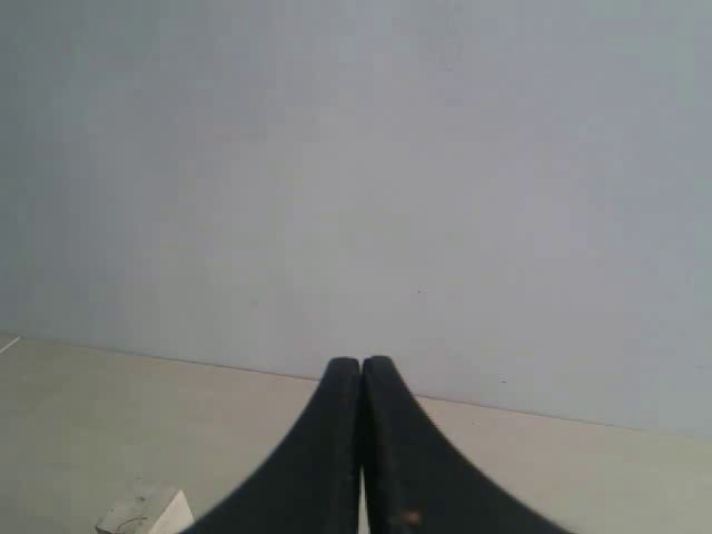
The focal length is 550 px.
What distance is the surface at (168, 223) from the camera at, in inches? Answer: 29.1 inches
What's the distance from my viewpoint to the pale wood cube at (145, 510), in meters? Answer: 0.375 meters
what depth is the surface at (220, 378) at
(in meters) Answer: 0.838 meters
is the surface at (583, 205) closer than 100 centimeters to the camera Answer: Yes
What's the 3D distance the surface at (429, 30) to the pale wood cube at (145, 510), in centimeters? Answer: 45.2 centimeters
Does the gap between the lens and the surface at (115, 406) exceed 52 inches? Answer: No
